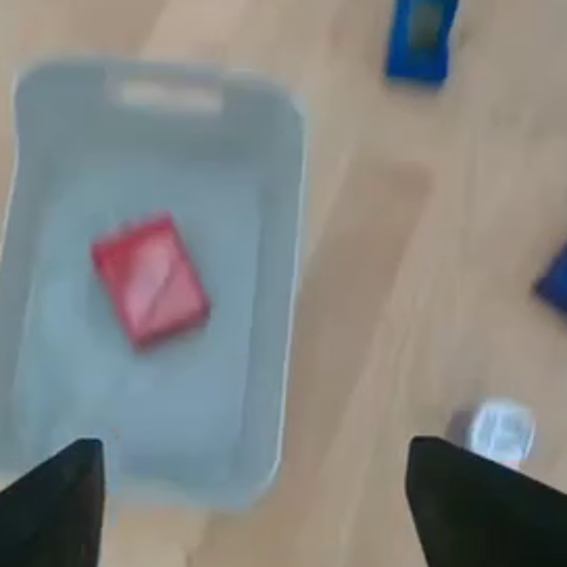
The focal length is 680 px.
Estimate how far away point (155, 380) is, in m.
0.366
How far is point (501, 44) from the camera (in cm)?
41.7
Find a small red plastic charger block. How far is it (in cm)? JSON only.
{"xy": [140, 259], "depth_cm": 35.0}
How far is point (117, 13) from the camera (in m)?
0.408
